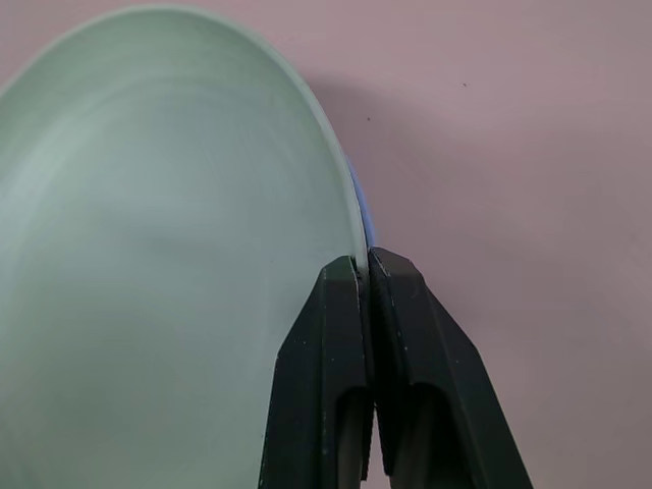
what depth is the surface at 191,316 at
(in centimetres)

12.7 centimetres

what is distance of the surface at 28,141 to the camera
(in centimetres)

16.5 centimetres

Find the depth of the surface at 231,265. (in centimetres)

12.5 centimetres

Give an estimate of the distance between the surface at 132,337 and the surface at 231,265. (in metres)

0.045 metres

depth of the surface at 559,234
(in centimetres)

16.0 centimetres

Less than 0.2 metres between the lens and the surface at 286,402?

Yes

